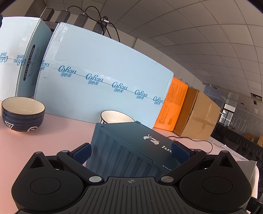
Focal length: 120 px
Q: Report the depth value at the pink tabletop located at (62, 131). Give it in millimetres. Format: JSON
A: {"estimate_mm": 277}
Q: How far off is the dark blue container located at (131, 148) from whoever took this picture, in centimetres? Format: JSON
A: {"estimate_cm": 13.6}
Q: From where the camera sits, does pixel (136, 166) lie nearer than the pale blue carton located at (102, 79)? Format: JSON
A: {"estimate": true}
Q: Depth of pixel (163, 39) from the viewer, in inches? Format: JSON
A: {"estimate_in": 127.3}
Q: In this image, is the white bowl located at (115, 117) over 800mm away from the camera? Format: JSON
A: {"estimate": false}
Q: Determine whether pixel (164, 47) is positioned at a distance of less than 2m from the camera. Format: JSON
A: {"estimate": false}
